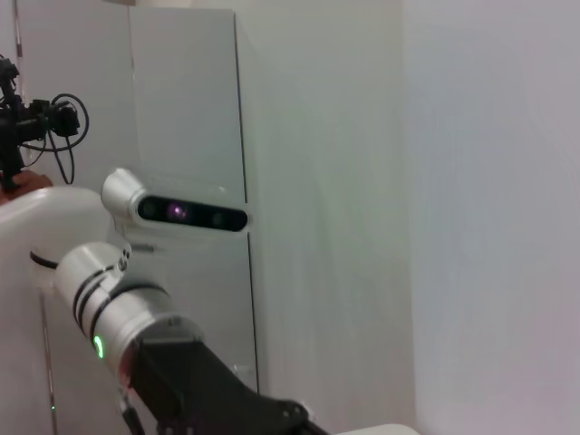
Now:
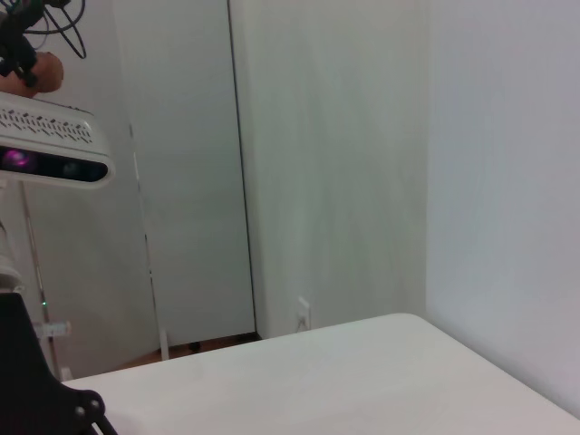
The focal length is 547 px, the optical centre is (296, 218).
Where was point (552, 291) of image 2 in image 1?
[522, 402]
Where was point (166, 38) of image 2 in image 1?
[185, 156]
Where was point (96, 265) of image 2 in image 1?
[105, 370]
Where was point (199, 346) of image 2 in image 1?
out of view
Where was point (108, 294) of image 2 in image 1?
[114, 399]
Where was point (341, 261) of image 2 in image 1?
[343, 368]
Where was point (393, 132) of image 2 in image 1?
[388, 247]
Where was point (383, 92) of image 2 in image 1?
[378, 211]
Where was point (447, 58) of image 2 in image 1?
[424, 192]
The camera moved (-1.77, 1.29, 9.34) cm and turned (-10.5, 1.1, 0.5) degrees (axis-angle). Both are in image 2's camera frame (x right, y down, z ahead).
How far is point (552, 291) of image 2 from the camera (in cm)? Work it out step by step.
Same point in image 1: (522, 402)
Lens distortion: small
With the camera's turn undone = (522, 402) rotated by (10.5, -1.1, -0.5) degrees = (502, 293)
Parallax in x = 502 - 552 = -50 px
Pixels from centre = 502 - 296 = 206 px
Depth = (focal length * move right - pixels from centre * move ahead) / parallax = (547 * (-1.77) - 206 * 9.34) / (-50) = (-968.19 - 1924.04) / (-50) = -2892.23 / (-50) = 57.8 cm
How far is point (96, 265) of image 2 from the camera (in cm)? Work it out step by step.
Same point in image 1: (105, 370)
Lens distortion: small
With the camera's turn undone = (105, 370) rotated by (10.5, -1.1, -0.5) degrees = (101, 268)
Parallax in x = 101 - 96 = 5 px, too small to triangulate
Estimated depth ~ 207.1 cm
